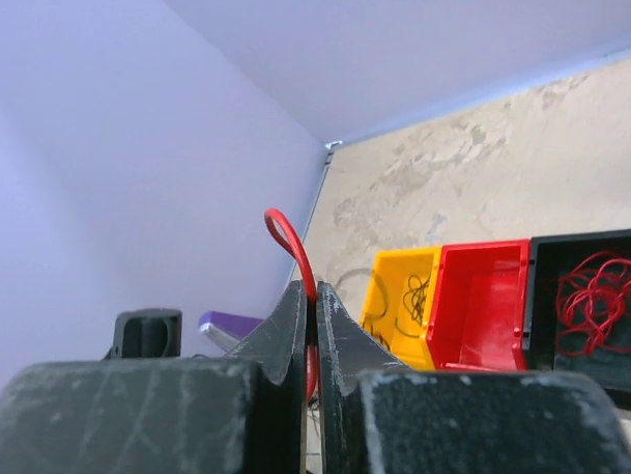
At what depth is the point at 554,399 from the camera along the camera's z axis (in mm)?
31

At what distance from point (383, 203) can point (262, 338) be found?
763 millimetres

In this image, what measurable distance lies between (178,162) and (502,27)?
0.641 meters

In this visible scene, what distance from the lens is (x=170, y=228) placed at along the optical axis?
82.0cm

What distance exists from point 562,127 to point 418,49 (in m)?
0.290

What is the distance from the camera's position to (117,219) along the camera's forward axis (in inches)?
29.63

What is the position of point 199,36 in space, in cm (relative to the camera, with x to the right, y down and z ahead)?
(-25.3, -43.6, 89.0)

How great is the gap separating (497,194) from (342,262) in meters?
0.326

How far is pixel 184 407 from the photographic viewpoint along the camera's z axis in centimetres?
3.1

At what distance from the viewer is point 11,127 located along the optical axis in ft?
2.141

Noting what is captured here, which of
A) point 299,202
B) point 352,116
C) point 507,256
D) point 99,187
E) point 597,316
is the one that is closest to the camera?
point 597,316

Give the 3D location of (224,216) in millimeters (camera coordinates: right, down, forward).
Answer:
(-202, -46, 904)

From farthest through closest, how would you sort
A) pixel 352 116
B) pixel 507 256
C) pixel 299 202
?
pixel 299 202
pixel 352 116
pixel 507 256

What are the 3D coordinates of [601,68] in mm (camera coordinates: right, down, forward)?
(445, -261, 629)

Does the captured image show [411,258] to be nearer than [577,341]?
No

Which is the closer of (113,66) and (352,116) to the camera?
(113,66)

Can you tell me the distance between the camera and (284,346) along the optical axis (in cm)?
8.6

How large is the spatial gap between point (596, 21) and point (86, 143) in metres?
0.851

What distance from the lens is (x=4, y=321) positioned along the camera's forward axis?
0.630 metres

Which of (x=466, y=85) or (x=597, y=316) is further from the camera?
(x=466, y=85)

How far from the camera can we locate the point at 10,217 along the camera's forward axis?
64.4cm

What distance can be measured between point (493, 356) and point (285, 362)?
21.33 inches

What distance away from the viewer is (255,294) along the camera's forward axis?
37.24 inches
